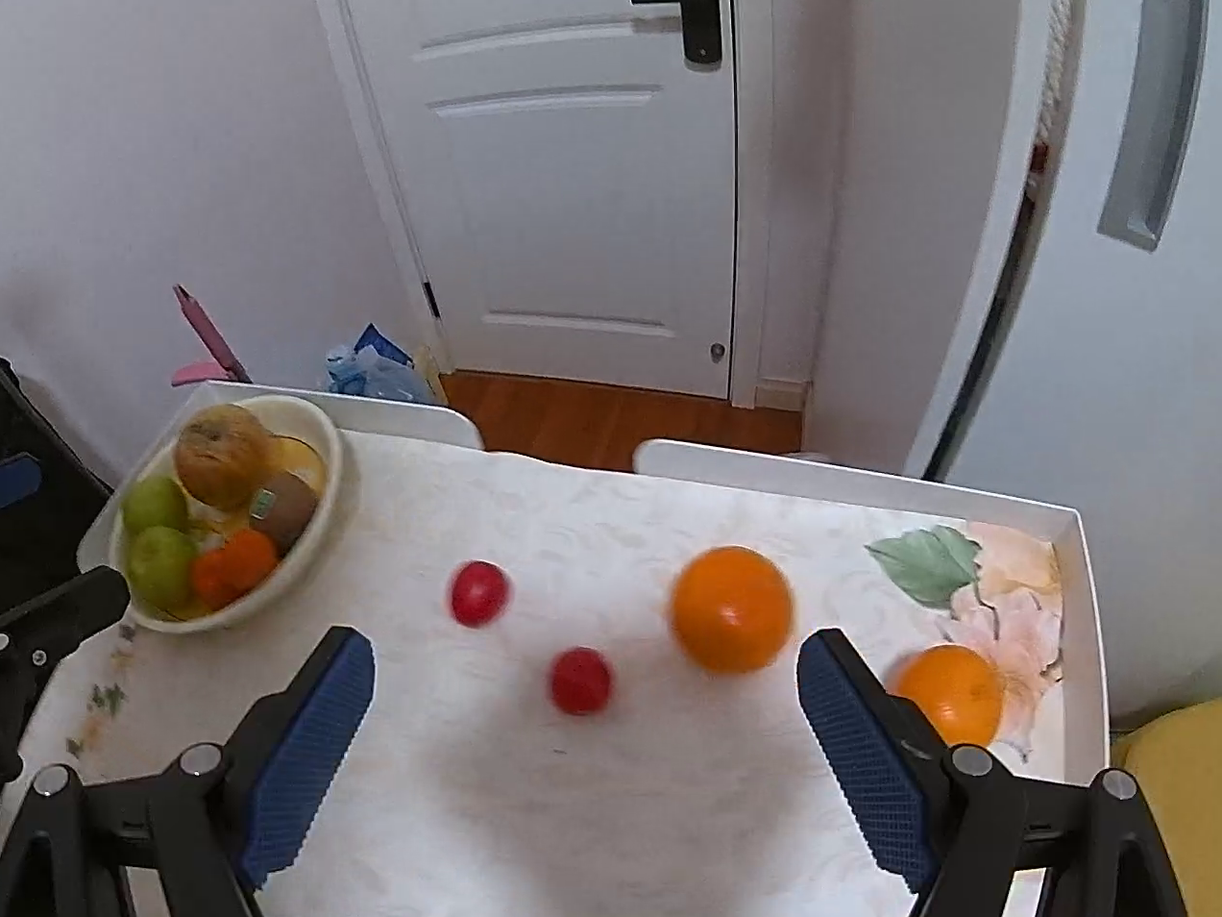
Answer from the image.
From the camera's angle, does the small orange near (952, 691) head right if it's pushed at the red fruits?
no
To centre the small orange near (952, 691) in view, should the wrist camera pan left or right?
right
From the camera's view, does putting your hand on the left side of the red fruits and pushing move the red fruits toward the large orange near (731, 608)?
yes
